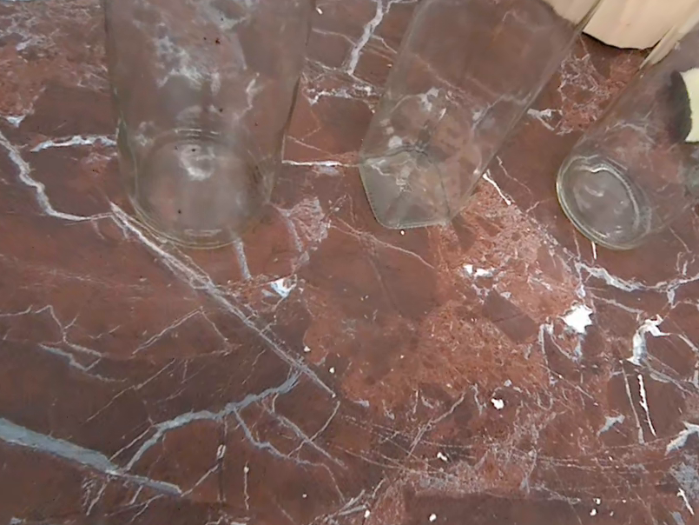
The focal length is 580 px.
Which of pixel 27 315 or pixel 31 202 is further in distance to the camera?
pixel 31 202

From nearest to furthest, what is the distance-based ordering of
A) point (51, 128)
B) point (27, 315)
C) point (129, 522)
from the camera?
1. point (129, 522)
2. point (27, 315)
3. point (51, 128)

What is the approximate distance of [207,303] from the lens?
0.28 meters

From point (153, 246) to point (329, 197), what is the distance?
0.10 meters

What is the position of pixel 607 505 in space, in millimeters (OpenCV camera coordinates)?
(129, 113, 288)

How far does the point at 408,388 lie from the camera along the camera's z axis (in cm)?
29.0

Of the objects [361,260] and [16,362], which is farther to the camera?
[361,260]

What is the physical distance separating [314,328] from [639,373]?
19.0cm

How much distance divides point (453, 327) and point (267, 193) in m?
0.12

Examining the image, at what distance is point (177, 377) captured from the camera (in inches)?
10.45

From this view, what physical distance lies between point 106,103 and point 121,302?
4.38 inches

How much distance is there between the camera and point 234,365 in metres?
0.27

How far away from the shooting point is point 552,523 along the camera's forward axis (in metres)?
0.28

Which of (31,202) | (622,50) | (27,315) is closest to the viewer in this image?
(27,315)

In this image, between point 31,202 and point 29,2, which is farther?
point 29,2

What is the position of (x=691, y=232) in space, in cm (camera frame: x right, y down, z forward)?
(23.9, -2.0, 39.5)

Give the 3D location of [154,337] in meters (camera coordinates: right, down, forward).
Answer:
(-0.087, 0.031, 0.271)

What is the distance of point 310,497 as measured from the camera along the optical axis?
256mm

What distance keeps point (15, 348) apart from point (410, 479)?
0.588ft

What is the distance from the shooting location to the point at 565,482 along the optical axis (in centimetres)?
28.8

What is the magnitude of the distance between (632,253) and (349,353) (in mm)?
206

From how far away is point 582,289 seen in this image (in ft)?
1.14

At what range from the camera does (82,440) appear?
245 mm
